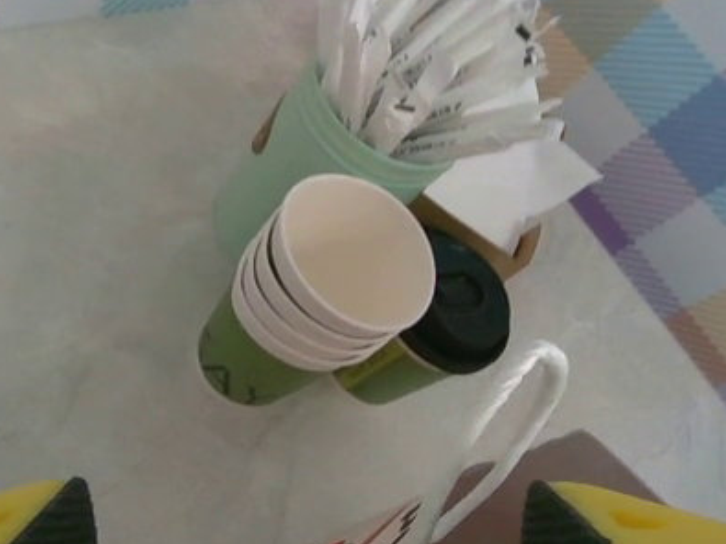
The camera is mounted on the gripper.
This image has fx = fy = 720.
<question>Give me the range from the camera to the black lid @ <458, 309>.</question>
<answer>42.3 centimetres</answer>
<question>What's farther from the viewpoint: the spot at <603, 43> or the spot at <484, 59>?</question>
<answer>the spot at <603, 43></answer>
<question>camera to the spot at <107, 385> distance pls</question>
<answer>41.6 centimetres</answer>
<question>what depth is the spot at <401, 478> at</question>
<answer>49.4 centimetres</answer>
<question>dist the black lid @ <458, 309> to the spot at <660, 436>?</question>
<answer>33.6 centimetres</answer>
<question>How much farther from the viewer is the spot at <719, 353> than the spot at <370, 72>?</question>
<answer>44.3 centimetres</answer>
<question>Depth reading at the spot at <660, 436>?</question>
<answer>65.9 centimetres</answer>
